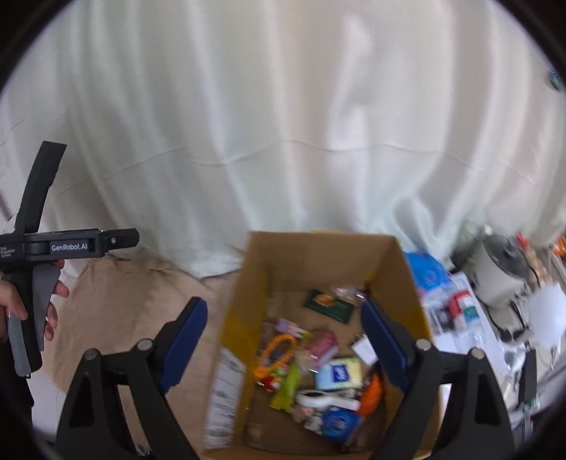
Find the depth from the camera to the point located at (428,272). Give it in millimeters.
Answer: approximately 363 mm
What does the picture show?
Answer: A black gripper is over an open cardboard box of small colourful items, with a white curtain behind and another gripper held at the left.
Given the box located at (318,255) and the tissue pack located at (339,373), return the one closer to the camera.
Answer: the tissue pack
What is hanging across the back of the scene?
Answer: A white curtain
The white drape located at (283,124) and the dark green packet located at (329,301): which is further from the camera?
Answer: the dark green packet
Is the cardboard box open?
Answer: Yes, it's open.
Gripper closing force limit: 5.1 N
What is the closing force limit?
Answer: The closing force limit is 5.1 N.
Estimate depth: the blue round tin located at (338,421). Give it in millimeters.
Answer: approximately 211 mm
